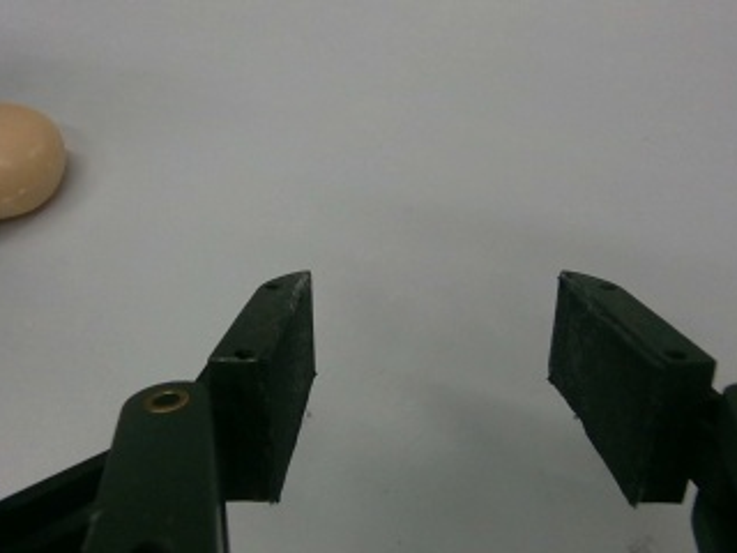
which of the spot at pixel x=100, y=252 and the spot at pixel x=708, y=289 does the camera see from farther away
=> The spot at pixel x=100, y=252.
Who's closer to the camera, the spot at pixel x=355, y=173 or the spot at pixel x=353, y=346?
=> The spot at pixel x=353, y=346.
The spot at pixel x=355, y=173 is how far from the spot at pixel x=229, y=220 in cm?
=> Approximately 4.9 centimeters.
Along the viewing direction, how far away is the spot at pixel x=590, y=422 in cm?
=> Approximately 8.5 centimeters.
